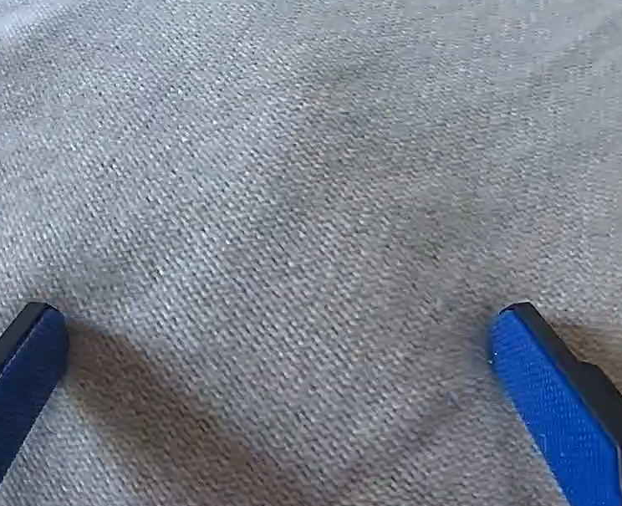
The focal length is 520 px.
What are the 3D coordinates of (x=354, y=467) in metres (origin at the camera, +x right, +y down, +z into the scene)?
(0.009, 0.044, 0.100)

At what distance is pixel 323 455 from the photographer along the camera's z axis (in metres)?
0.101

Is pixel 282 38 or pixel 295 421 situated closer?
pixel 295 421

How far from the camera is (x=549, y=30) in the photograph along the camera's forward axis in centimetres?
15.5

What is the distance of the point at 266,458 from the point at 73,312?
0.182 feet

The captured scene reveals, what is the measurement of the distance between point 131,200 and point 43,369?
0.164 ft

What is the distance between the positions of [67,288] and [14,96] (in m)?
0.074

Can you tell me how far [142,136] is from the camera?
13.4 centimetres

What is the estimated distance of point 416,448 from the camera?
0.333 feet

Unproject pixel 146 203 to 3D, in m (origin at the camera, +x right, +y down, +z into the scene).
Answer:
(-0.041, -0.012, 0.125)

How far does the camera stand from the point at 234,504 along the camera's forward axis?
3.75 inches

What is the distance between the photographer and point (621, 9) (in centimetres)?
16.2

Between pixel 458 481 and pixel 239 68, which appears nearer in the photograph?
pixel 458 481

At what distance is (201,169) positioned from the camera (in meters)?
0.130

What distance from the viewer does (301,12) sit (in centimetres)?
15.7

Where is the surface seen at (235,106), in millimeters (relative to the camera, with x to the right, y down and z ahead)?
(-21, -41, 139)

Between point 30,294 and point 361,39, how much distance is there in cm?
12.1

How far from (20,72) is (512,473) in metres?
0.183

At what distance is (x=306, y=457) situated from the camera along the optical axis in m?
0.101

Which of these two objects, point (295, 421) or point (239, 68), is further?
point (239, 68)

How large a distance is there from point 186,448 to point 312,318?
3.9 cm
